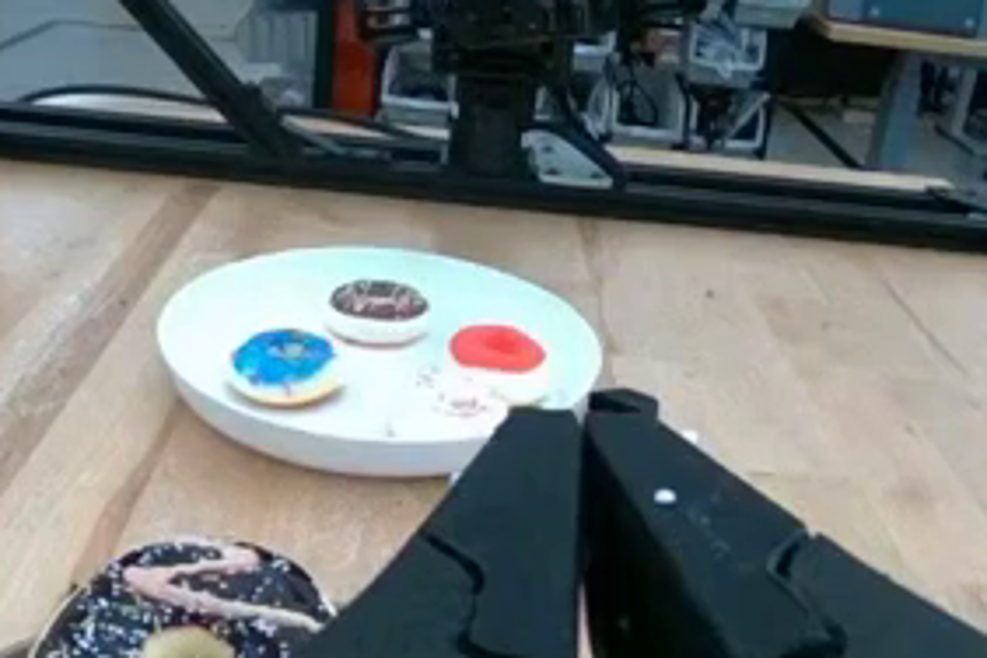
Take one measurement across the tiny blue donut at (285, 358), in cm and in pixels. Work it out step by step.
Physical span ≈ 3.9 cm
Edges: (232, 367), (330, 367)
Span in the image = 330 − 232 = 98 px
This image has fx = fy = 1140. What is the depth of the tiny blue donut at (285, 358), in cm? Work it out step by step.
Depth = focal length × physical span / span in the image = 1140 × 3.9 / 98 = 45.4 cm
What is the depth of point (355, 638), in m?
0.061
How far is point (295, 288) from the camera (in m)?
0.538
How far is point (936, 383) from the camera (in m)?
0.549
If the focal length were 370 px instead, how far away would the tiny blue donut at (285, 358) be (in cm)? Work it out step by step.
Depth = focal length × physical span / span in the image = 370 × 3.9 / 98 = 14.7 cm
